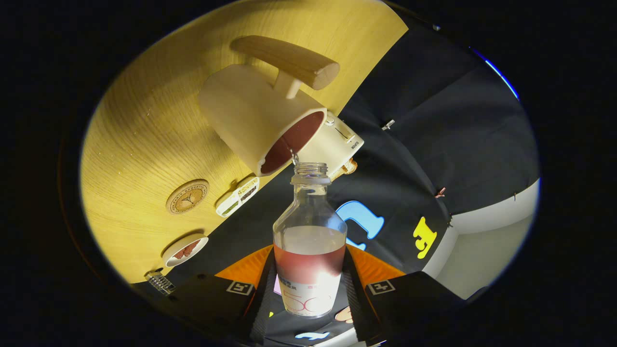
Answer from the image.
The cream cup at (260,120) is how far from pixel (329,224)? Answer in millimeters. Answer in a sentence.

The segment joining pixel (329,224) and the cream cup at (260,120) has a length of 92 millimetres.

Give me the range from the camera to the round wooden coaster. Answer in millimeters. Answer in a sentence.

The photo places the round wooden coaster at a depth of 164 millimetres.

